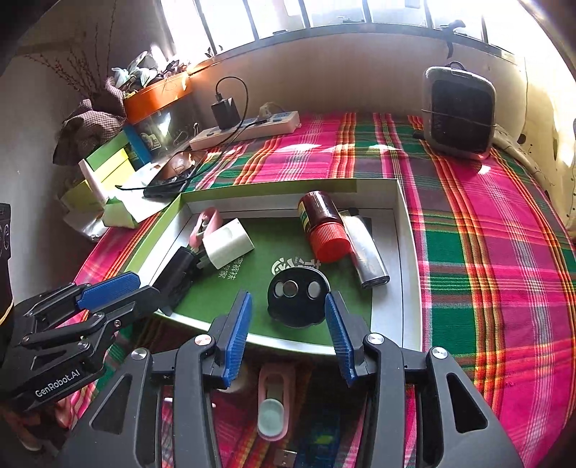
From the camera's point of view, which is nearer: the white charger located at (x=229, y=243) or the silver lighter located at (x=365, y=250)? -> The silver lighter, I think.
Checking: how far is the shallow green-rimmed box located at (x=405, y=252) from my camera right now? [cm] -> Roughly 14.6 cm.
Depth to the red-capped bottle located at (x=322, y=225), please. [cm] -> About 16.1 cm from the camera.
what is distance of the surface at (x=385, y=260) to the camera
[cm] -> It's roughly 16.1 cm from the lens.
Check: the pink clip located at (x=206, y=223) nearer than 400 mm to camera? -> yes
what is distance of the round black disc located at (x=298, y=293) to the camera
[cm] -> I'd say 13.4 cm.
